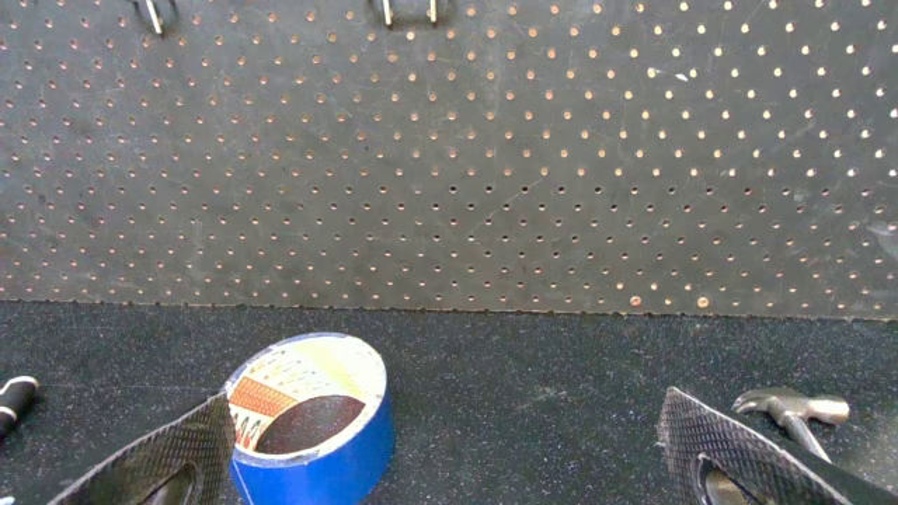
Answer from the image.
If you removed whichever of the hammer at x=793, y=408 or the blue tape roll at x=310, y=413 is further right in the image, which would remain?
the blue tape roll
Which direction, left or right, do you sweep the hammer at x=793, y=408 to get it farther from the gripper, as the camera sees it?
right
